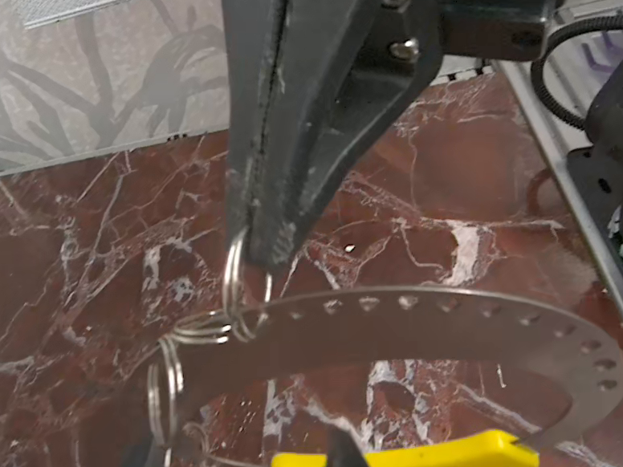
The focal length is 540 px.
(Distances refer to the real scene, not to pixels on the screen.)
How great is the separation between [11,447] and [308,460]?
374mm

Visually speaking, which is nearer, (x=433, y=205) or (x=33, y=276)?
(x=433, y=205)

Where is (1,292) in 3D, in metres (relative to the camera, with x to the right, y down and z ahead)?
(-0.333, 0.059, 0.552)

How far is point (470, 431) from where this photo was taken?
1.253 feet

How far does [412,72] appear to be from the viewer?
14.1 cm

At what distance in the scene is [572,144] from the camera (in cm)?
50.8

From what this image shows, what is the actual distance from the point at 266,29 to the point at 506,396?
1.114 feet

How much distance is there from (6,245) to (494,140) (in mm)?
539

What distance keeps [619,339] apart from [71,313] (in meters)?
0.448

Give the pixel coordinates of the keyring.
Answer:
(433, 332)

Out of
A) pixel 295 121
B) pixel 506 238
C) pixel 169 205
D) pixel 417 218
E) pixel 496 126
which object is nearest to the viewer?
pixel 295 121

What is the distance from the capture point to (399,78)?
0.469 feet

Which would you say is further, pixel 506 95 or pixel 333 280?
pixel 506 95

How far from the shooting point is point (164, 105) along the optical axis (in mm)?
710

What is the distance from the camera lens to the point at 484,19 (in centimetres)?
13.9

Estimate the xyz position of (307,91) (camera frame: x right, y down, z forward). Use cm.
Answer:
(-0.1, -2.7, 10.8)

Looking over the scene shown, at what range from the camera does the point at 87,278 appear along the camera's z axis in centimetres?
53.8

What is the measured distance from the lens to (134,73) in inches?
26.47
